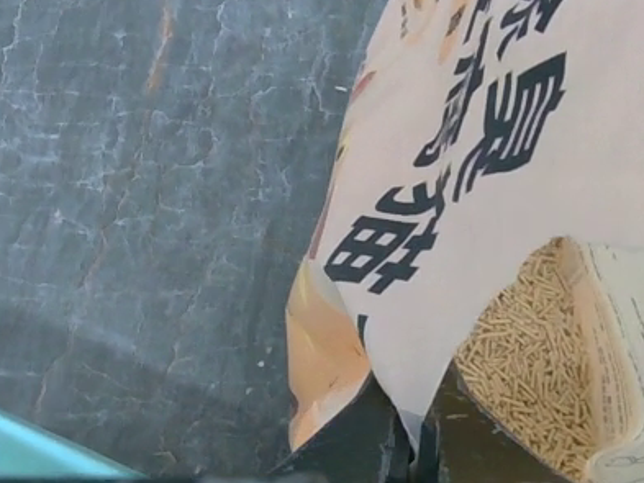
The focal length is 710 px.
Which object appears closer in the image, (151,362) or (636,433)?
(636,433)

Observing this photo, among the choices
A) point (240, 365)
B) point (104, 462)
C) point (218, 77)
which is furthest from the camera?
point (218, 77)

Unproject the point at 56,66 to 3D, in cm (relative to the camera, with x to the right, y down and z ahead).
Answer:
(-14.2, -9.5, 41.4)

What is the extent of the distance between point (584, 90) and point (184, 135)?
1.052ft

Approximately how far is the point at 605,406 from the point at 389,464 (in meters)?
0.08

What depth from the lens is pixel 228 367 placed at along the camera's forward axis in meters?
0.34

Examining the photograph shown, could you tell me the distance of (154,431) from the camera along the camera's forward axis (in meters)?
0.34

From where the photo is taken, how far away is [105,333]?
357 millimetres

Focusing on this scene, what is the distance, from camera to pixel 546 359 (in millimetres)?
157

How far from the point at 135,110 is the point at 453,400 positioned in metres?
0.33

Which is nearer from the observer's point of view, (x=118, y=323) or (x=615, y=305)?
(x=615, y=305)

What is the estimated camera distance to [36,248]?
0.38 meters

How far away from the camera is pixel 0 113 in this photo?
408 millimetres

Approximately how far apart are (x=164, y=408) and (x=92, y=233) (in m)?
0.10

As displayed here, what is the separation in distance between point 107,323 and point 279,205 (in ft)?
0.33

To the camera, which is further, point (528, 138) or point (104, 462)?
point (104, 462)

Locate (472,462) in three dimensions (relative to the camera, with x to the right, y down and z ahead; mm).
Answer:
(18, 26, 81)

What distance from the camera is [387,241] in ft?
0.39

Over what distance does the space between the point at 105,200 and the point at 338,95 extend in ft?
0.43

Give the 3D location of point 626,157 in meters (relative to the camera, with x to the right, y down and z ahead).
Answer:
(0.035, -0.010, 0.077)

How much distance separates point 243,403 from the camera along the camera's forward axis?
335mm

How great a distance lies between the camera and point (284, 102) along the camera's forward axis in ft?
1.27

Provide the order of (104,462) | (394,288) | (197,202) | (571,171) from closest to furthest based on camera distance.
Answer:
(571,171), (394,288), (104,462), (197,202)
